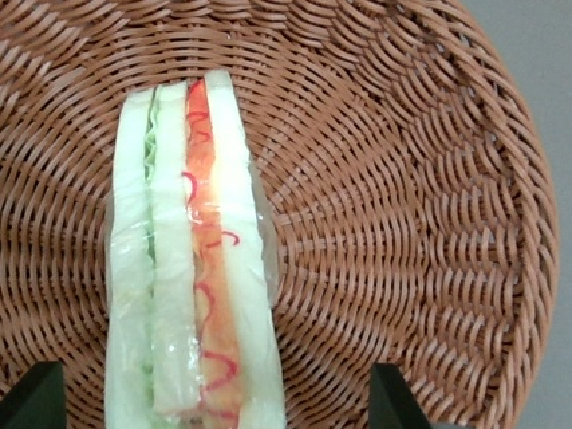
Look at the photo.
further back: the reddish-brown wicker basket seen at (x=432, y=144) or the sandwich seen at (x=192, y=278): the reddish-brown wicker basket
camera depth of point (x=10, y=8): 0.20 m
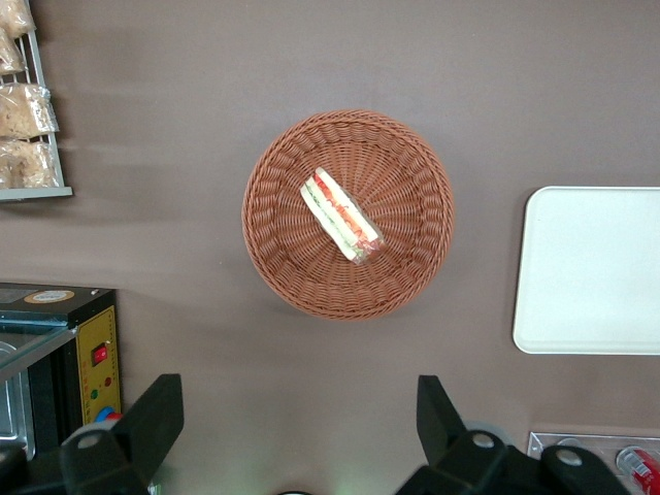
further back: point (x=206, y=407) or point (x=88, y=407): point (x=206, y=407)
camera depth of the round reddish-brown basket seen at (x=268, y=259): 0.59 m
